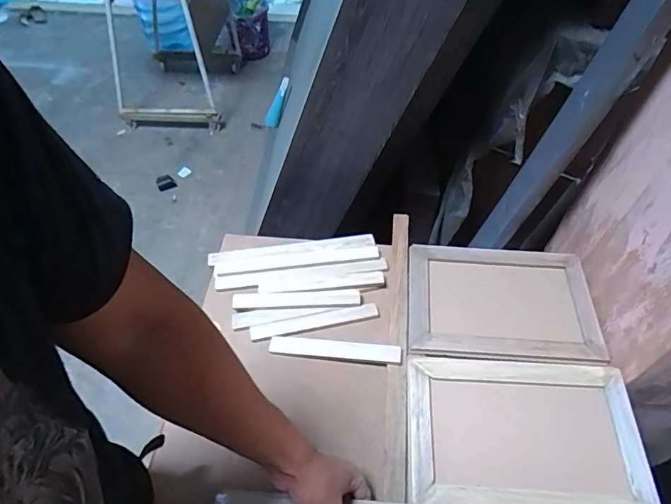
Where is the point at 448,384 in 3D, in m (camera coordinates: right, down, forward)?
(0.161, 0.187, 0.658)

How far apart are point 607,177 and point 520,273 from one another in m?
0.219

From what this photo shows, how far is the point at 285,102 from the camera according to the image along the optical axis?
6.770 feet

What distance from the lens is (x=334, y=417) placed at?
2.204 ft

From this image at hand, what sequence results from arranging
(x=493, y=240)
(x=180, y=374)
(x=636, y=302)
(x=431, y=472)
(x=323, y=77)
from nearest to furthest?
(x=180, y=374) < (x=431, y=472) < (x=636, y=302) < (x=323, y=77) < (x=493, y=240)

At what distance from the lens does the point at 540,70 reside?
836 millimetres

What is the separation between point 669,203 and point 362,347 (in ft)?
1.529

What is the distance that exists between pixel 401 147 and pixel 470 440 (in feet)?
2.186

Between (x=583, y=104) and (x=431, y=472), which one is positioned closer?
(x=431, y=472)

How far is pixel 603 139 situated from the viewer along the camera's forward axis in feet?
2.834

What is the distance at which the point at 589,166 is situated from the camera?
0.932 meters

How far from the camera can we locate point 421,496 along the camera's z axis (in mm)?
562

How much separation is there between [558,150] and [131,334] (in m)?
0.721

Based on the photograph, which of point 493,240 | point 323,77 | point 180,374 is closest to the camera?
point 180,374

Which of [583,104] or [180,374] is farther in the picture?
[583,104]

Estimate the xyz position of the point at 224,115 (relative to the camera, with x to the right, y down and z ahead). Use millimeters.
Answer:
(-562, -690, 2403)

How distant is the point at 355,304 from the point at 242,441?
13.24 inches

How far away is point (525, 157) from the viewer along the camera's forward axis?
2.894 ft

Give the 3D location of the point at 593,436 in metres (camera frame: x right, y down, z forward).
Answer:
(0.340, 0.242, 0.604)

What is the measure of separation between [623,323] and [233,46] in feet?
8.242

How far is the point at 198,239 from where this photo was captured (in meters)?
1.933

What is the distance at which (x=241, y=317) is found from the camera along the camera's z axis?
2.500ft
